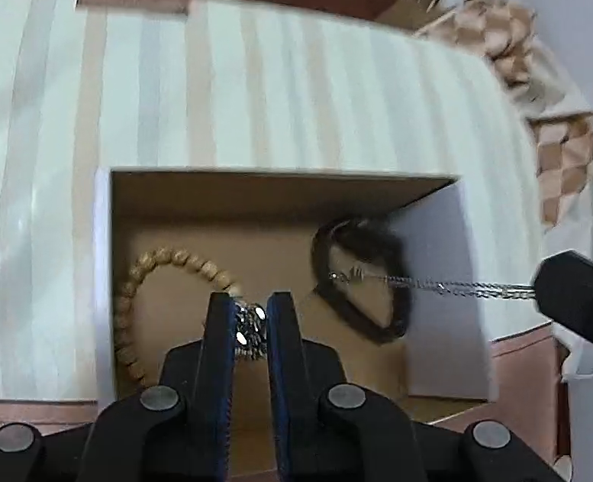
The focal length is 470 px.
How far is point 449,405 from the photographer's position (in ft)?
0.731

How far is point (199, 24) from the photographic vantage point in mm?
268

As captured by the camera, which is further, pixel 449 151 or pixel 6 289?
pixel 449 151

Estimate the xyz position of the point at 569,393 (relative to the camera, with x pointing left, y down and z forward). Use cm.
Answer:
(-57.4, 33.3, 82.5)

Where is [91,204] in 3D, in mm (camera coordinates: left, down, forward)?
(104, -17, 221)

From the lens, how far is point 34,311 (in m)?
0.199

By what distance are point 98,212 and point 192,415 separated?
0.343ft

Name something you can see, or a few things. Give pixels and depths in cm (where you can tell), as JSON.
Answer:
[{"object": "wooden bead bracelet", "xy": [159, 267]}, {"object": "chunky silver chain", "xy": [249, 331]}, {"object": "black bracelet", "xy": [358, 276]}, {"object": "open white cardboard box", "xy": [441, 305], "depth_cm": 24.4}]

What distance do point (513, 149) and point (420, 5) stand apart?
496 millimetres

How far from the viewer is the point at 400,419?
7.4cm

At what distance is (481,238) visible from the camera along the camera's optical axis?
1.054 feet

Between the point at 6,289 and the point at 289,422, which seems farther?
the point at 6,289

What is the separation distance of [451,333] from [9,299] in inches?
8.83

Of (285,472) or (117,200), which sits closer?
(285,472)

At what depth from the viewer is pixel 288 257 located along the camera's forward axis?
10.13 inches

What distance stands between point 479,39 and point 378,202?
0.519 m

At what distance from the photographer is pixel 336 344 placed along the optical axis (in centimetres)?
25.9

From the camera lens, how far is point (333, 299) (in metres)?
0.252
